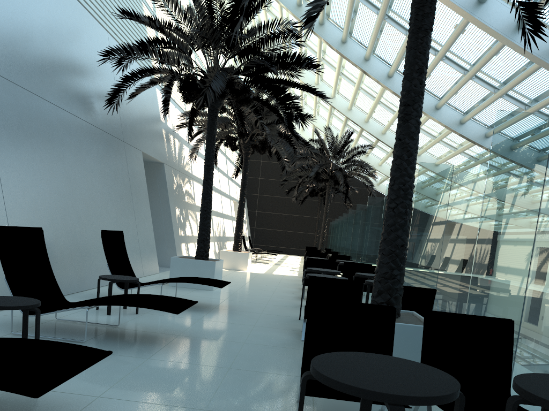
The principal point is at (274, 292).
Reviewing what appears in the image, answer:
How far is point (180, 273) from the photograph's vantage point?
10294mm

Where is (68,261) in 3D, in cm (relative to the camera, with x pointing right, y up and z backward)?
(-353, 52, -803)

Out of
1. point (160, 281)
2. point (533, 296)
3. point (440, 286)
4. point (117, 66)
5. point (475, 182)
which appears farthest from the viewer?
point (117, 66)

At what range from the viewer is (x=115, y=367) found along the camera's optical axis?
4295mm

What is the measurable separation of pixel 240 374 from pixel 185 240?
12143mm

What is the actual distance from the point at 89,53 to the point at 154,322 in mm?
6808

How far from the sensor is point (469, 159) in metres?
6.24

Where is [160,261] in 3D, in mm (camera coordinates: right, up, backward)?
(-3602, 979, -14778)

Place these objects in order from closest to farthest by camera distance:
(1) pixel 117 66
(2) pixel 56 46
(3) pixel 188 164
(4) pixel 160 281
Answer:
1. (4) pixel 160 281
2. (2) pixel 56 46
3. (1) pixel 117 66
4. (3) pixel 188 164

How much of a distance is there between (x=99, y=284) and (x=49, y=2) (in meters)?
5.47

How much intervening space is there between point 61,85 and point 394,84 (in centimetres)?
1113

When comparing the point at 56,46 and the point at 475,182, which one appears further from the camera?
the point at 56,46

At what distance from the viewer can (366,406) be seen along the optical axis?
258 centimetres

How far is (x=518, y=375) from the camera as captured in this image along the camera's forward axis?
2.38m

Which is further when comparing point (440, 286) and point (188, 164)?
point (188, 164)

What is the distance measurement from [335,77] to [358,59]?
143 inches

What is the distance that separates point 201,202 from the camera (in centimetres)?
1068

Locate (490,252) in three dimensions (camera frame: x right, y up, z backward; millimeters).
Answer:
(1976, 362, -4279)

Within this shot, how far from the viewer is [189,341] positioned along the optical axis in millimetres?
5535

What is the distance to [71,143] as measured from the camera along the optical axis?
28.2 ft

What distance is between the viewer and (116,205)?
1034 centimetres

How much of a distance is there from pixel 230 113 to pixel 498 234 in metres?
12.7
